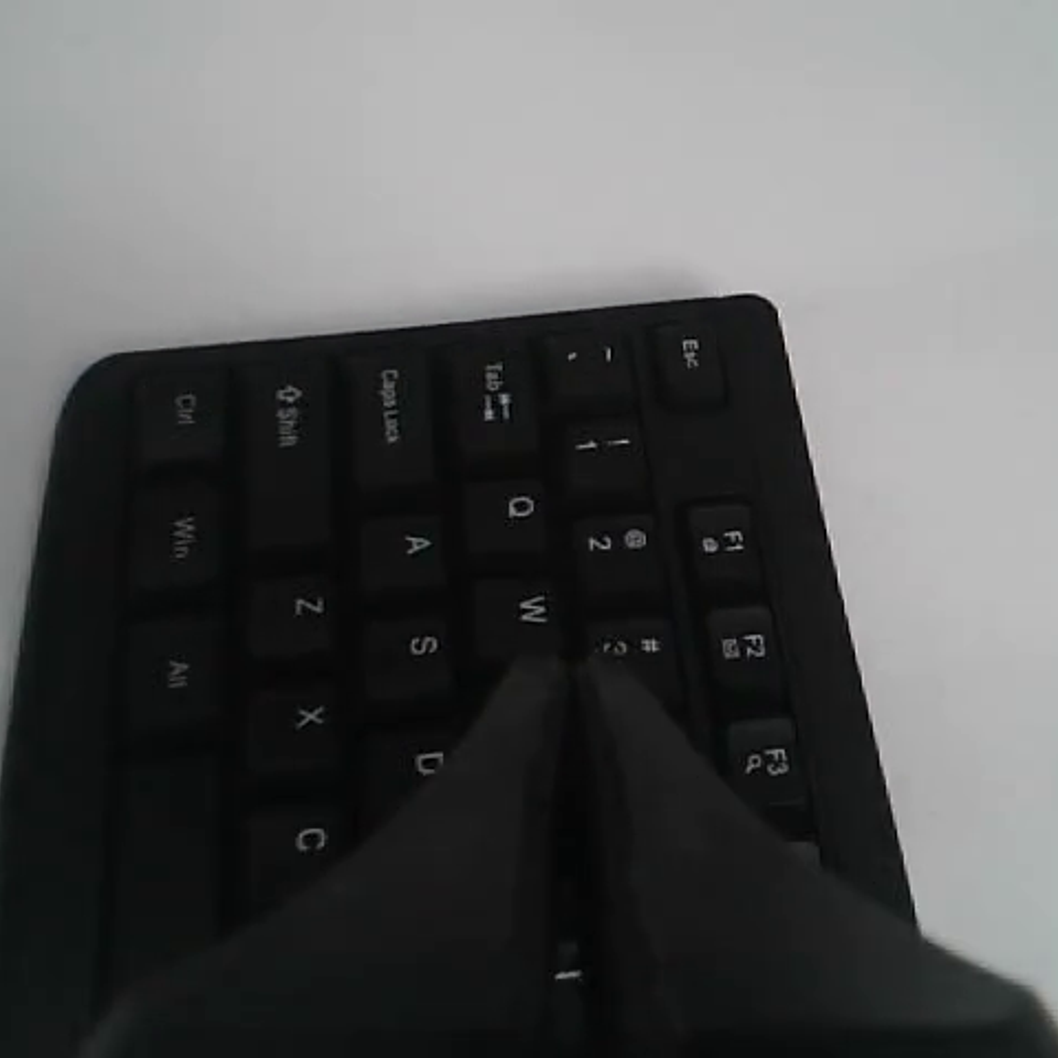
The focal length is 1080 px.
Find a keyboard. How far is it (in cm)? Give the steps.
Position in the image: (309, 538)
Edges: (11, 718), (836, 584)
Apparent size = sqrt((836 - 11)**2 + (718 - 584)**2) = 836 px
Actual size ~ 14.2 cm
Distance = focal length * actual size / apparent size = 1080 * 14.2 / 836 = 18.3 cm
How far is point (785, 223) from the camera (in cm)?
24.6
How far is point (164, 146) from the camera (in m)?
0.25
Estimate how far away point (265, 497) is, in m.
0.19
